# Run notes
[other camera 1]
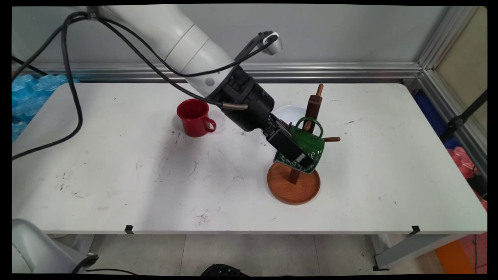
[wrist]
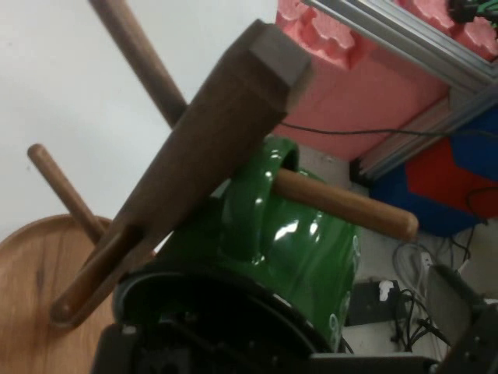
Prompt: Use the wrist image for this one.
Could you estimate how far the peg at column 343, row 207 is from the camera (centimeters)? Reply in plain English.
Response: From where the picture was taken, the peg at column 343, row 207 is about 14 cm away.

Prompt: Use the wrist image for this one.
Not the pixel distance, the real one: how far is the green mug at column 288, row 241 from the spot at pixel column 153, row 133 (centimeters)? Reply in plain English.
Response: As the crow flies, the green mug at column 288, row 241 to the spot at pixel column 153, row 133 is 34 cm.

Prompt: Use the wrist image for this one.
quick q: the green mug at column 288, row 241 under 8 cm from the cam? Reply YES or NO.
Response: NO.

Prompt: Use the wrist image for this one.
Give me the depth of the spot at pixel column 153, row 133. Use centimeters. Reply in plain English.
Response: The z-distance from the camera to the spot at pixel column 153, row 133 is 47 cm.

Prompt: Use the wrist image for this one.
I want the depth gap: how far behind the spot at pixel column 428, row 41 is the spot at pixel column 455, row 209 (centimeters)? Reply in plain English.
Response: The offset in depth of the spot at pixel column 455, row 209 relative to the spot at pixel column 428, row 41 is 35 cm.

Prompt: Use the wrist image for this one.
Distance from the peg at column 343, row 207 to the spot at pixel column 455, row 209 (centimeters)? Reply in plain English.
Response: A string stretched from the spot at pixel column 455, row 209 to the peg at column 343, row 207 would measure 128 cm.

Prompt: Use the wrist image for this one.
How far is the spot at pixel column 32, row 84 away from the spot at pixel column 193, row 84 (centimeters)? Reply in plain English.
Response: The straight-line distance between the spot at pixel column 32, row 84 and the spot at pixel column 193, row 84 is 17 cm.

